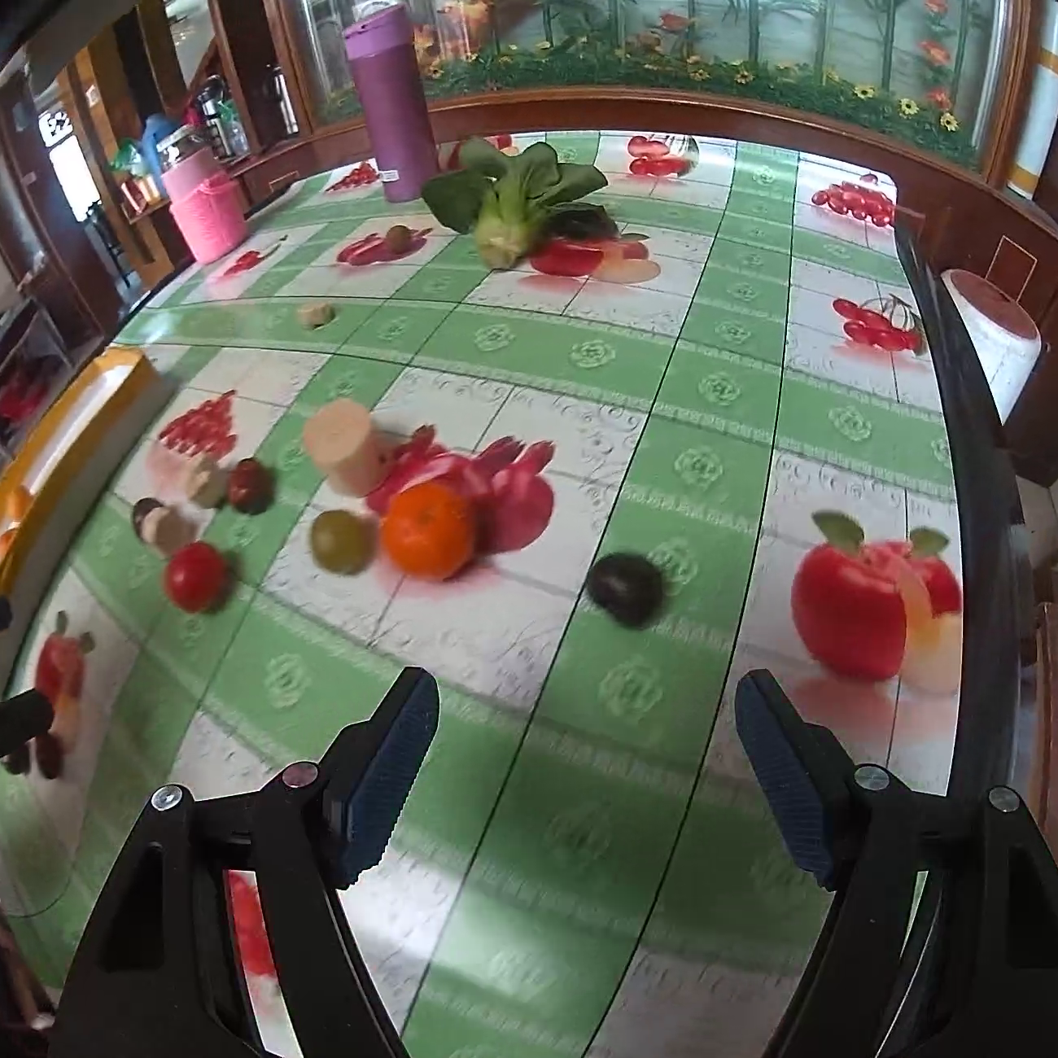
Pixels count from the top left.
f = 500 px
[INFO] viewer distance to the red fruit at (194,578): 6.6in.
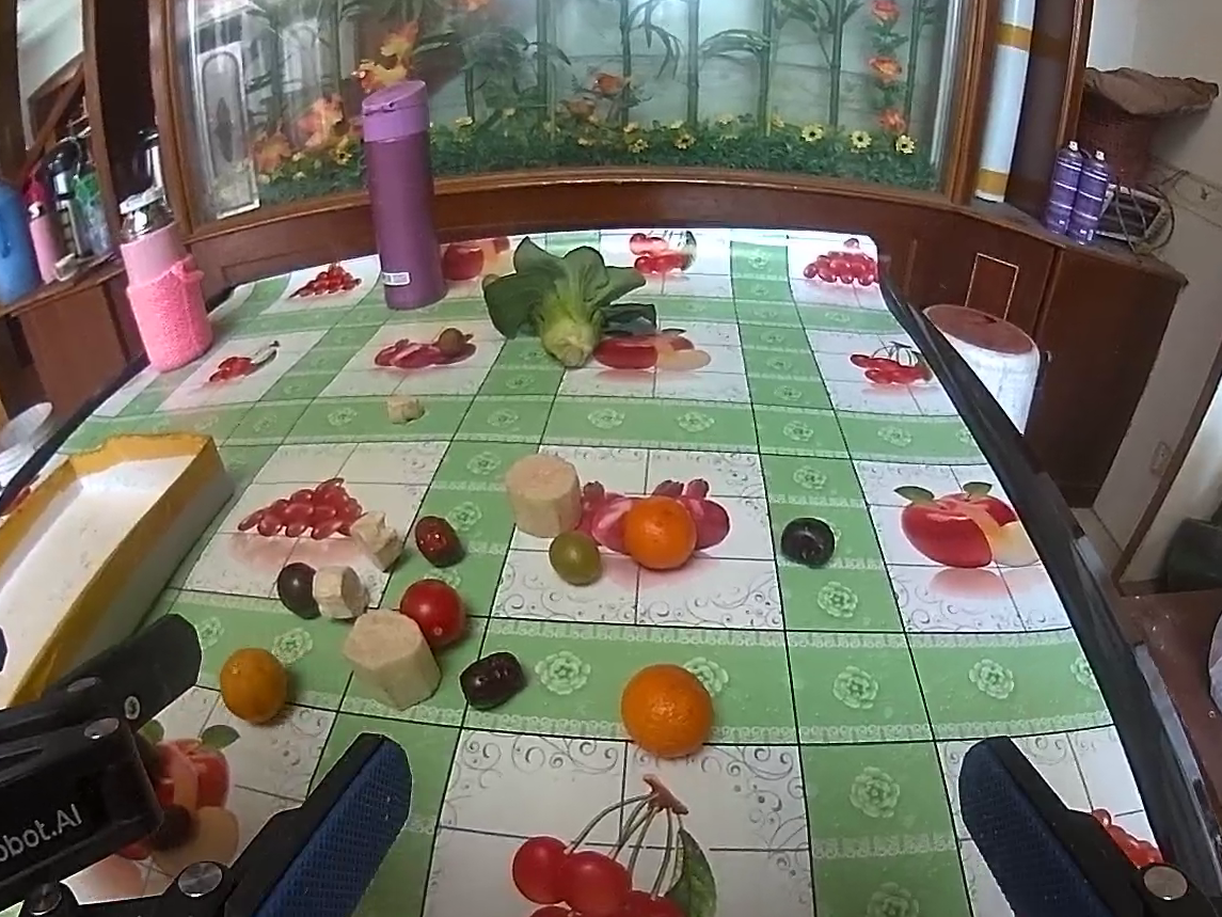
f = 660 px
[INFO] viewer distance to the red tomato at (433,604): 10.5in.
